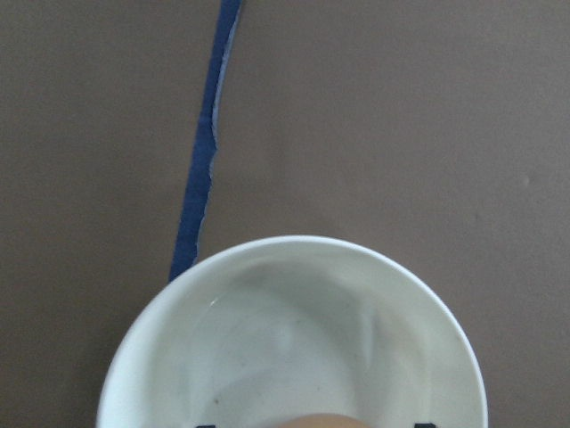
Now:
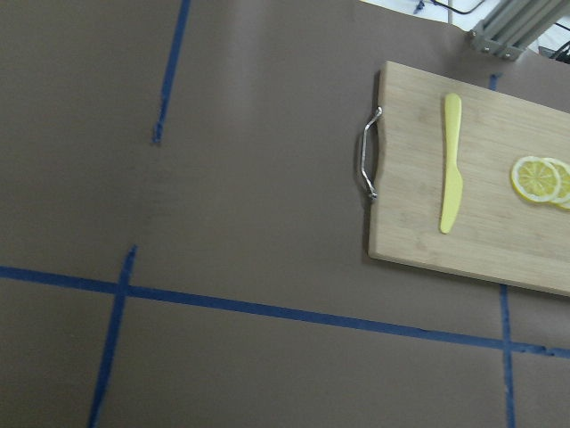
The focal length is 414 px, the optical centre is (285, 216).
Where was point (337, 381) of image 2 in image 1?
out of view
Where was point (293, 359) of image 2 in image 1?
out of view
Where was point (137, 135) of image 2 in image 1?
out of view
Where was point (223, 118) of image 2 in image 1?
out of view
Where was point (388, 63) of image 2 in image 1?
out of view
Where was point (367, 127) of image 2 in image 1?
out of view
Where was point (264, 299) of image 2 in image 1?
out of view
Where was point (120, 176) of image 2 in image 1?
out of view
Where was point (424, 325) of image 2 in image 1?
out of view
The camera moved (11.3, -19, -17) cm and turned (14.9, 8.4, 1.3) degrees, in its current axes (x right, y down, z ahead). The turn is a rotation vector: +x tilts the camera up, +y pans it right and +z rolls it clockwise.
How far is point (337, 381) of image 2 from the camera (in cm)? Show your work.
In image 1: out of view, so can't triangulate
Estimated depth ≈ 40.2 cm
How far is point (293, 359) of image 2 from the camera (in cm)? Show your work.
In image 1: out of view, so can't triangulate
Estimated depth ≈ 39.8 cm
